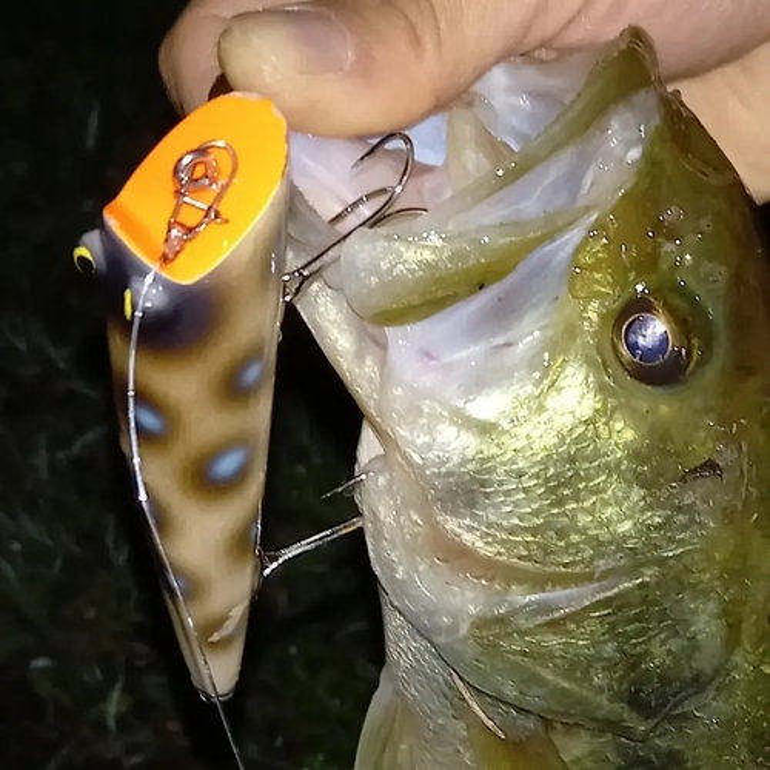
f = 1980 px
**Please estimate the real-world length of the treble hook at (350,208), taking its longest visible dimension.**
About 1.3in, I think.

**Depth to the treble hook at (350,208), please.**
Depth: 12.6in.

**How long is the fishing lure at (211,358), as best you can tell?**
About 4.0in.

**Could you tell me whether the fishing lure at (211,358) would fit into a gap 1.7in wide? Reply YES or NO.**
YES

